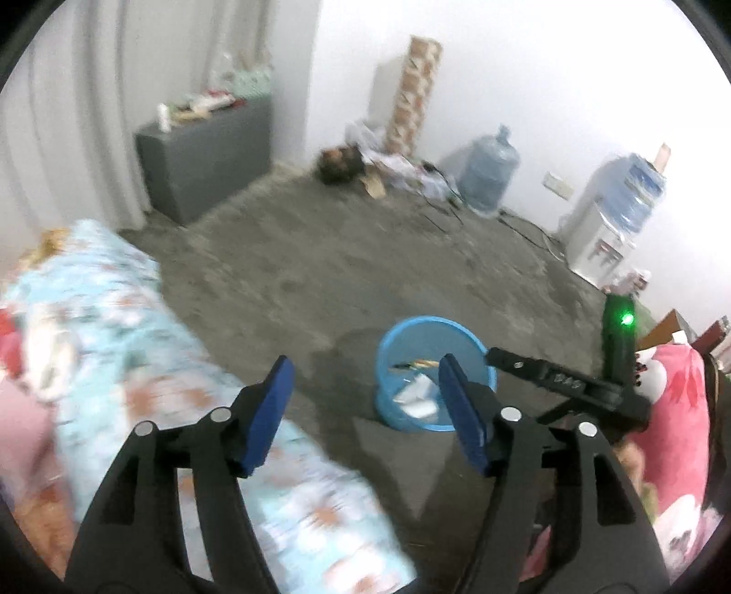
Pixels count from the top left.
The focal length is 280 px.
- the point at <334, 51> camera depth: 92 cm
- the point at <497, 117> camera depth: 112 cm
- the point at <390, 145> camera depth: 138 cm
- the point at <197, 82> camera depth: 80 cm
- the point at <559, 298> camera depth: 103 cm
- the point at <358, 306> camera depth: 84 cm
